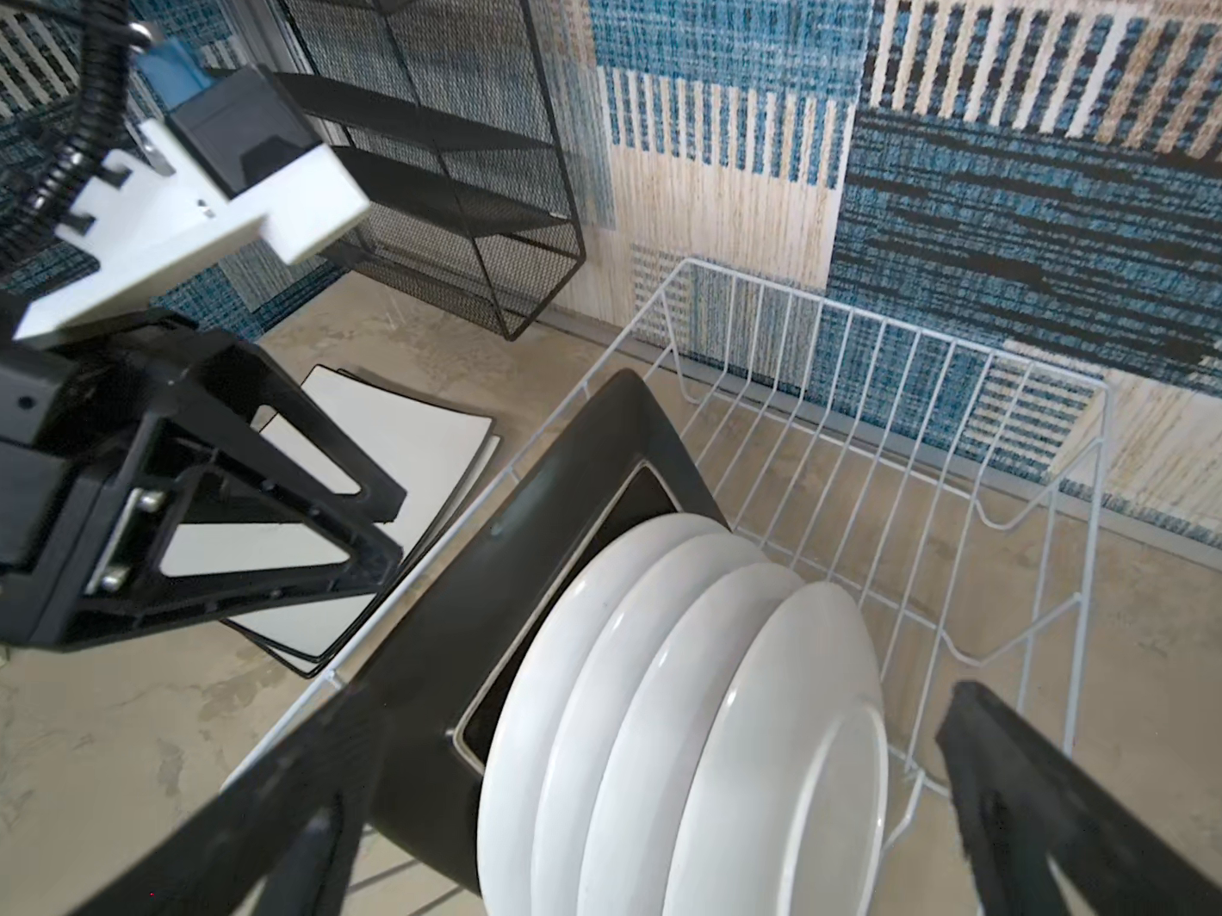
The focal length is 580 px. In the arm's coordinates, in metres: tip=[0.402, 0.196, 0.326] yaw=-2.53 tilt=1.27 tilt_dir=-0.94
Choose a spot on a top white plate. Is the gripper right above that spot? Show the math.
Top white plate: pixel (566, 638)
Spot straight below the gripper: (684, 878)
Offset right in the image ≈ -0.045 m
Offset up in the image ≈ 0.072 m
Image right, in the arm's axes = (cos(yaw), sin(yaw)) = (cos(-2.53), sin(-2.53)) = (-0.819, -0.574)
Image up, in the arm's axes = (-sin(yaw), cos(yaw)) = (0.574, -0.819)
Move = offset right × image right + offset up × image up = -0.045 × (-0.819, -0.574) + 0.072 × (0.574, -0.819) = (0.078, -0.033) m
Goal = tip + move = (0.402, 0.196) + (0.078, -0.033) = (0.480, 0.163) m
Length of the move = √(0.078² + (-0.033)²) = 0.085 m
Lined up (within 0.02 m)? 0.085 ≥ 0.02, so no
